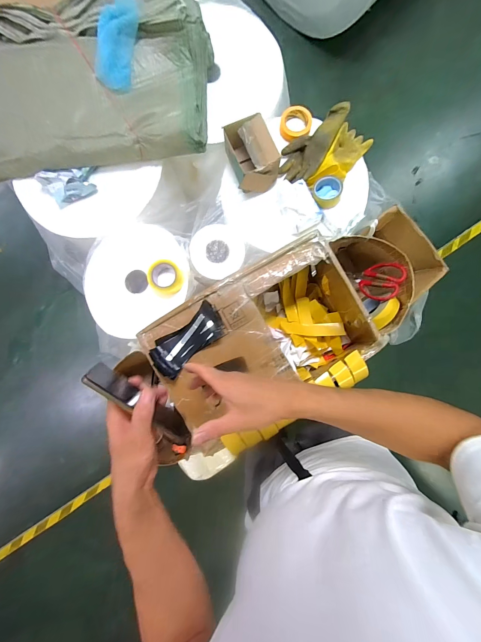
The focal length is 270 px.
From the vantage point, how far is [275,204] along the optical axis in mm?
945

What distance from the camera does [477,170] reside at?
1.484 metres

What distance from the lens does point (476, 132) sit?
1.475 meters

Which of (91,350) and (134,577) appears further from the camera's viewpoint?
(91,350)

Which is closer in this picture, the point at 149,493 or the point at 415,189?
the point at 149,493

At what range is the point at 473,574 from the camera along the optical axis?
18.2 centimetres

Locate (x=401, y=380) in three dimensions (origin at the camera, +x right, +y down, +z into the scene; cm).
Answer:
(84.6, 31.5, 141.8)

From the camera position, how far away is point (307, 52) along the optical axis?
5.399ft

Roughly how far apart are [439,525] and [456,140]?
1.996m

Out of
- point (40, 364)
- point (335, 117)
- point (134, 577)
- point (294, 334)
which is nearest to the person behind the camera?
point (134, 577)

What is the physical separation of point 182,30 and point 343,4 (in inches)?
41.32

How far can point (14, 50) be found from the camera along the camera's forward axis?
911 mm

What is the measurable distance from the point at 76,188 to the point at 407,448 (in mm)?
1191

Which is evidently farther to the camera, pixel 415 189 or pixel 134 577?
pixel 415 189

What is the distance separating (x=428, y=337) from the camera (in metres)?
1.475

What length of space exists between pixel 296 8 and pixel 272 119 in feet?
3.786

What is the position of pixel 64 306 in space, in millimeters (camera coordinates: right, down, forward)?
(-991, -75, 1517)

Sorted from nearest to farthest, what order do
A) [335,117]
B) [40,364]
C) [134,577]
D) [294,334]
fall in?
[134,577]
[294,334]
[335,117]
[40,364]

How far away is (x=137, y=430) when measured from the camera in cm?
33.9

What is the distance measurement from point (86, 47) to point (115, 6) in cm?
14.5

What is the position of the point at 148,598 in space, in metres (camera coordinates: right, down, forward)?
(-0.120, 0.360, 0.330)

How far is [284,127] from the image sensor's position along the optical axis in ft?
3.203

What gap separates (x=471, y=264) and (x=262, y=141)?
123.7 centimetres
